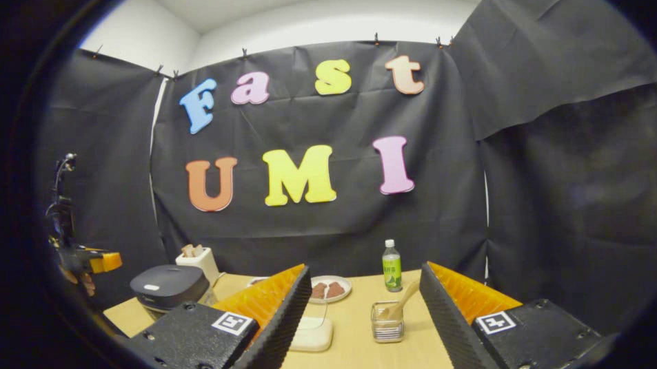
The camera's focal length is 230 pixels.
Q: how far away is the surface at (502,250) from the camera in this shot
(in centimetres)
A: 75.3 centimetres.
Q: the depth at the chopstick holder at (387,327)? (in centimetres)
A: 40.0 centimetres.
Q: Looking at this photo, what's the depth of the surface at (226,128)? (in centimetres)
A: 110.3 centimetres.
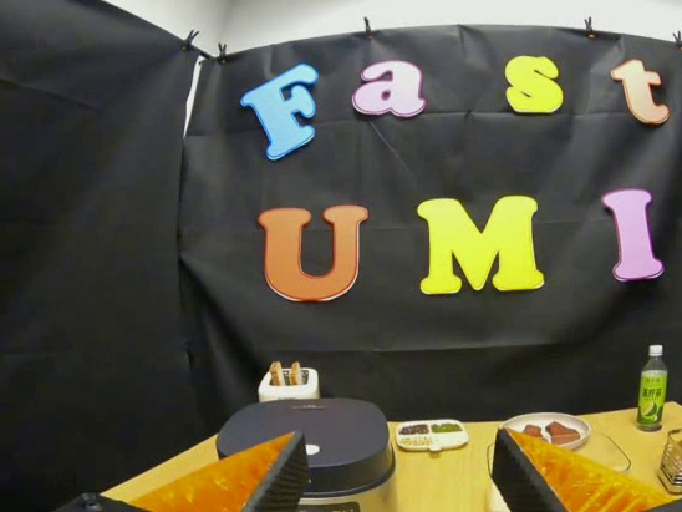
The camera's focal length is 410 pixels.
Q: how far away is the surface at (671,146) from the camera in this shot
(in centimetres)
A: 83.3 centimetres.
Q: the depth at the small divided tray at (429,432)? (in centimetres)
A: 76.2 centimetres.
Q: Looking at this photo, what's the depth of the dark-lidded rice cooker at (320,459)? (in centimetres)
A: 35.0 centimetres.
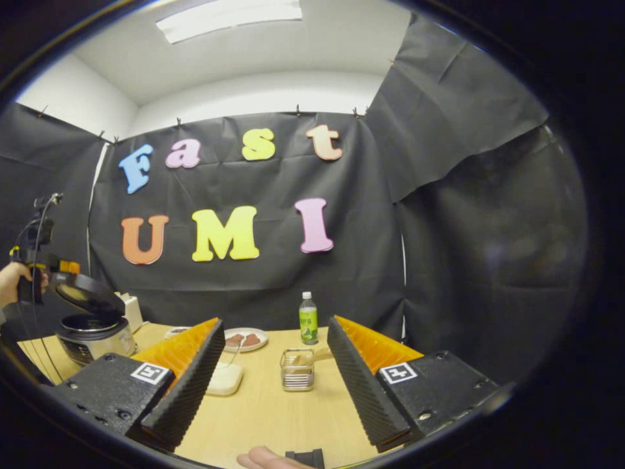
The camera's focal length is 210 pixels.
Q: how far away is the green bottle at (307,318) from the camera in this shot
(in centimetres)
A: 66.6 centimetres.
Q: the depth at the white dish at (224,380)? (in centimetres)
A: 35.1 centimetres.
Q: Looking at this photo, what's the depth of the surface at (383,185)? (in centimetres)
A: 112.3 centimetres.
